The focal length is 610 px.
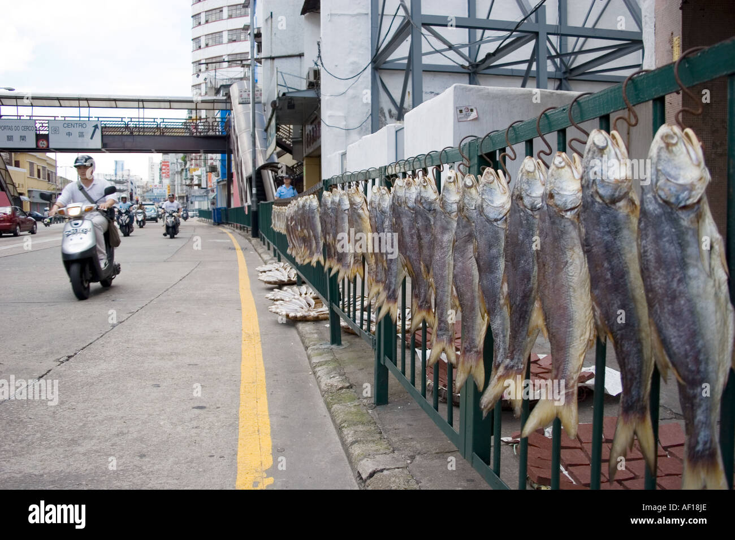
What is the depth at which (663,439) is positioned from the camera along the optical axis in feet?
9.62

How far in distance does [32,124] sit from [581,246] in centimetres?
4611

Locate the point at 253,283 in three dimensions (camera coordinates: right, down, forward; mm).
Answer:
(-2006, 233, 10625)

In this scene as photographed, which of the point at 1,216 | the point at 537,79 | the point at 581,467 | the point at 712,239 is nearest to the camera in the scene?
the point at 712,239

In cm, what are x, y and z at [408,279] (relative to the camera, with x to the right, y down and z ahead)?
(33, 7, 486)

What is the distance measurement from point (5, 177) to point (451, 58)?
35.7 metres

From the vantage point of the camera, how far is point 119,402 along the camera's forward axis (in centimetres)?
430

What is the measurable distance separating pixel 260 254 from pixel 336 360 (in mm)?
10992

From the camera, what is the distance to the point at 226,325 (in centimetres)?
695

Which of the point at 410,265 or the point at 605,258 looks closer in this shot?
the point at 605,258

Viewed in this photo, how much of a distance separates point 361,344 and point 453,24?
6.15 metres

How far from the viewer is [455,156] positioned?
2785mm

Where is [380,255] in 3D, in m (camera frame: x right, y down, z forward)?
(0.08, -0.09, 3.59)

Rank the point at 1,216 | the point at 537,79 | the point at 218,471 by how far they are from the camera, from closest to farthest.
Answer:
the point at 218,471 → the point at 537,79 → the point at 1,216

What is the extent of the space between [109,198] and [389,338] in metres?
6.75

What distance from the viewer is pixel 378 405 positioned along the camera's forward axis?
13.2ft

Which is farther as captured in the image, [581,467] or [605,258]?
[581,467]

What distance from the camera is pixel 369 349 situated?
565 centimetres

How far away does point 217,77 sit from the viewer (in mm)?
73688

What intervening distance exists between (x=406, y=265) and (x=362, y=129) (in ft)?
38.8

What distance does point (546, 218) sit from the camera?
1.74m

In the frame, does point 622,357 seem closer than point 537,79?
Yes

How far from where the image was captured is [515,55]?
50.4 ft
